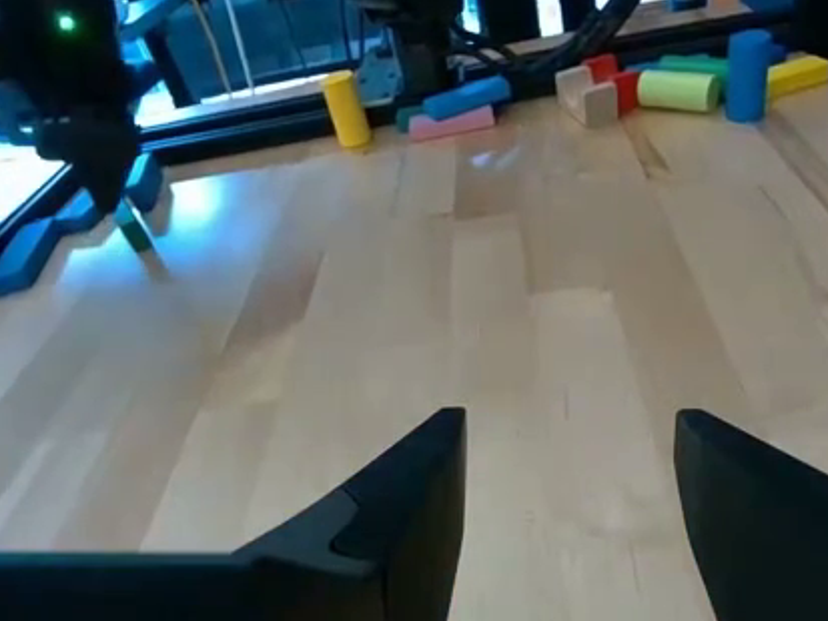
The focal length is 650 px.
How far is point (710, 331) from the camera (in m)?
0.327
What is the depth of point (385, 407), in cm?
32.6
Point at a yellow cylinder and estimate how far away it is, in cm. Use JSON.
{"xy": [343, 105], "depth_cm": 56.5}
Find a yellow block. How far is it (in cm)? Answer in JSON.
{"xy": [802, 73], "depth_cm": 51.3}
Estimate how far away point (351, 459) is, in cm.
30.3
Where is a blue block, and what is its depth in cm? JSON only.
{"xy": [15, 273], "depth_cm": 48.1}
